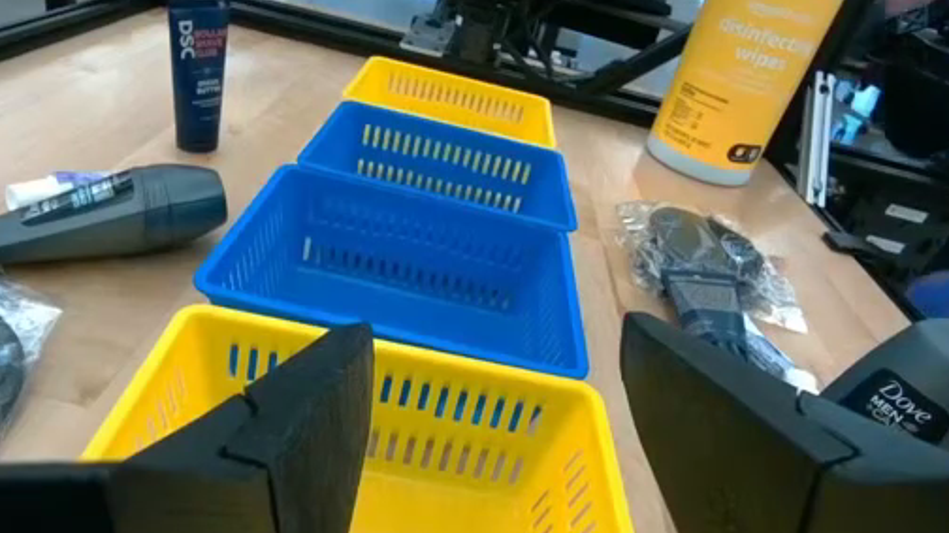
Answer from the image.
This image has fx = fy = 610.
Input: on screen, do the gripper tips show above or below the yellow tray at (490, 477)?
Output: above
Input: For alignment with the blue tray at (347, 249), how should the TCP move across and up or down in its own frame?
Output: left 5.9cm, down 6.7cm
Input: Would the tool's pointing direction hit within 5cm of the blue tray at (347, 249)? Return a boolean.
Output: false
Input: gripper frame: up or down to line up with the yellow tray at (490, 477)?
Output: down
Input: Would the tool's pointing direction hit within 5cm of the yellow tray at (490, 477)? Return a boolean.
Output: false
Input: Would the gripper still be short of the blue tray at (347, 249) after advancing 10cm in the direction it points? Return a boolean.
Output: true
